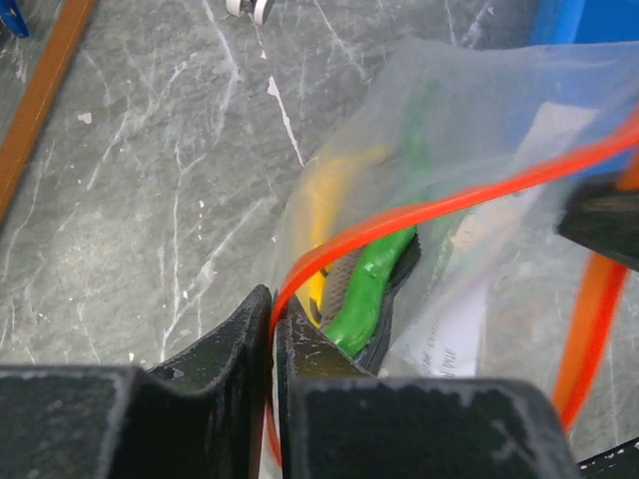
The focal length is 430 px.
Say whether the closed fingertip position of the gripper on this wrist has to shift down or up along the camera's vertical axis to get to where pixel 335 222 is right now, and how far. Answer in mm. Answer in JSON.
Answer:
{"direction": "up", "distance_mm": 34}

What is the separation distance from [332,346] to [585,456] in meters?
0.42

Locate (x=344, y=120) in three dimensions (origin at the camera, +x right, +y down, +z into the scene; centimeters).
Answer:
(2.4, -11.7, 42.6)

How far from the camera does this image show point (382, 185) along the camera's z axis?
0.40m

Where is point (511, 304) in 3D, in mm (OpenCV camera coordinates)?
(180, 61, 415)

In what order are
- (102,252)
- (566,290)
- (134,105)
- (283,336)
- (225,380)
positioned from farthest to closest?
(566,290), (134,105), (102,252), (283,336), (225,380)

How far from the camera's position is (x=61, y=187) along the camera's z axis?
1.206ft

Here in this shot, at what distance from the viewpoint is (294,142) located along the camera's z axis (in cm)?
41.3

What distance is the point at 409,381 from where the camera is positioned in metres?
0.03

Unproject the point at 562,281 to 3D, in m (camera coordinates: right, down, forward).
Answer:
(0.234, 0.041, 0.429)

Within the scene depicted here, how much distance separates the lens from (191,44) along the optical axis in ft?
1.37

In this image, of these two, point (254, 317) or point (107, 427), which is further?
point (254, 317)

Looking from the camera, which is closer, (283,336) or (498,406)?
(498,406)

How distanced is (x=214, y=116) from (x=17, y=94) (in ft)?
0.58

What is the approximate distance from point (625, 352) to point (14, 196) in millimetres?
580

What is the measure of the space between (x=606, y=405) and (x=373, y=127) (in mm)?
337

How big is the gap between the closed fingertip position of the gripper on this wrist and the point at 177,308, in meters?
0.24

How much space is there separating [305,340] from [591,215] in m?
0.08

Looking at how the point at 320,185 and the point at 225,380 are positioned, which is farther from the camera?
the point at 320,185

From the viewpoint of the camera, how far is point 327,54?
1.440 feet

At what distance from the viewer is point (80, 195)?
369 mm

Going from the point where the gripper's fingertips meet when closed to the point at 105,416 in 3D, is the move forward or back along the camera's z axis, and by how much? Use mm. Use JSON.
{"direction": "back", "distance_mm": 118}

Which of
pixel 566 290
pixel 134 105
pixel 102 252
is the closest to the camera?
pixel 102 252

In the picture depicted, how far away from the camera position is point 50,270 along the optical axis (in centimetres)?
35.2

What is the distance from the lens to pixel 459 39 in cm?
46.9

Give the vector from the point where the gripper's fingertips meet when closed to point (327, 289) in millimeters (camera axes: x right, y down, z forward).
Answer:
(22, 23, 203)

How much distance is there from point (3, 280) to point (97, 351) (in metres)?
0.10
